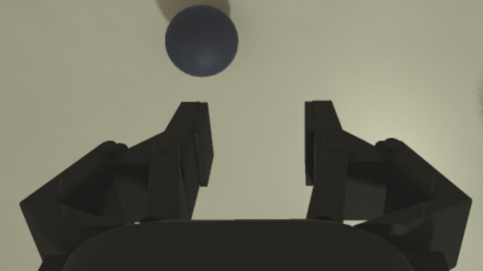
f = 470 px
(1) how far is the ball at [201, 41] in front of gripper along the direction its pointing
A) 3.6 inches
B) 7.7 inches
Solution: A
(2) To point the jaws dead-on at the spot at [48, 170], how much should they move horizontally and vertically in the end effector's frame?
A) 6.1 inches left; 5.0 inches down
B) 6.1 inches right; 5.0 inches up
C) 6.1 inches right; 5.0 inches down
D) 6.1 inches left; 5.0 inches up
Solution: A
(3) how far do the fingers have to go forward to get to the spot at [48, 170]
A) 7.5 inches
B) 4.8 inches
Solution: B
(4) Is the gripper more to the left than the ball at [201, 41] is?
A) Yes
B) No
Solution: B
